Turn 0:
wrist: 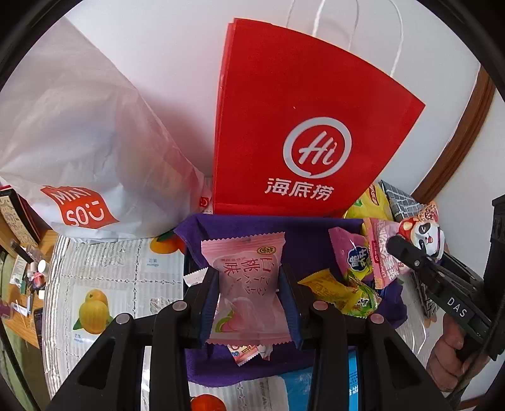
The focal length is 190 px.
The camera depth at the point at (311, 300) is 8.2 centimeters.
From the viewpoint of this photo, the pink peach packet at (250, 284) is 11.2 centimeters away.
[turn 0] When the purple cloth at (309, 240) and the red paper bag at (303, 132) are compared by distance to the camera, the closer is the red paper bag.
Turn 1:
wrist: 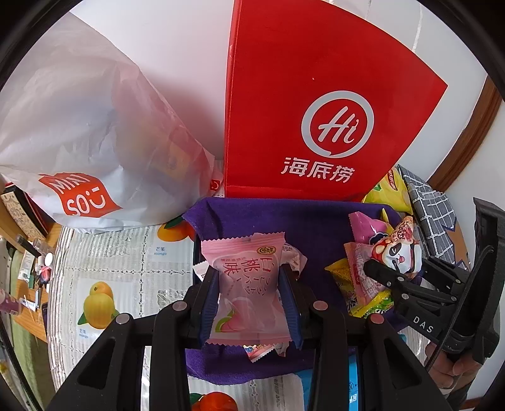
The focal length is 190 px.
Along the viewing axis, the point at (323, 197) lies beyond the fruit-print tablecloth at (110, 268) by 5.7 centimeters.
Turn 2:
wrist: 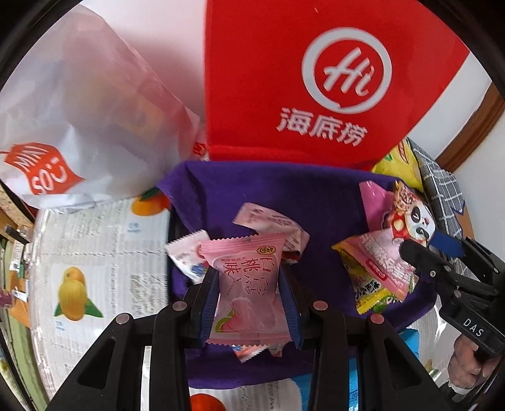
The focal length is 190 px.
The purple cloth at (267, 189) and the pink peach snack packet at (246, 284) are 13.2 centimeters apart.
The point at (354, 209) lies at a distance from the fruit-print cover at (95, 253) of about 32.7 centimeters.
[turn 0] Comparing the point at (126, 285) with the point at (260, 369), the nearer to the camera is the point at (260, 369).
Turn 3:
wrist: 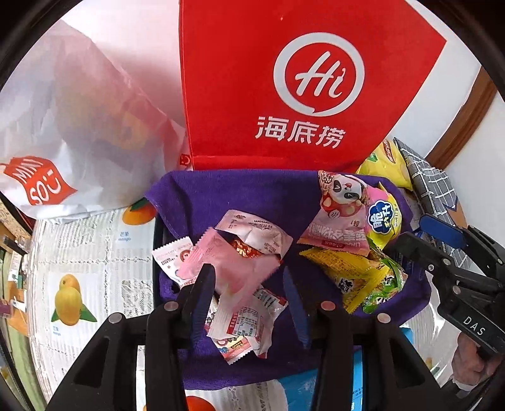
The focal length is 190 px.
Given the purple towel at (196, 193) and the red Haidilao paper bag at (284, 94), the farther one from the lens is the purple towel.
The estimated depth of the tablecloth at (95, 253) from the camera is 17.5 centimeters.
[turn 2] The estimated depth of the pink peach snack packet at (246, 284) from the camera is 11.0 centimeters.
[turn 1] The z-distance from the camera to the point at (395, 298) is 11.9 centimeters.
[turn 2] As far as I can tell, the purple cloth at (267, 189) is 21.8 centimeters from the camera.
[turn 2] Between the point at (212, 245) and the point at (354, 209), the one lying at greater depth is the point at (354, 209).
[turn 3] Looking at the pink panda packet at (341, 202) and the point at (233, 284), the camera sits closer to the point at (233, 284).
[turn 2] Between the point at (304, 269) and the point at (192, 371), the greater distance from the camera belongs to the point at (304, 269).
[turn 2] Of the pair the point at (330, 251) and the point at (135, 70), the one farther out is the point at (330, 251).
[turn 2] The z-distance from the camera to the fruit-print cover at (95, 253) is 16.7 centimeters.
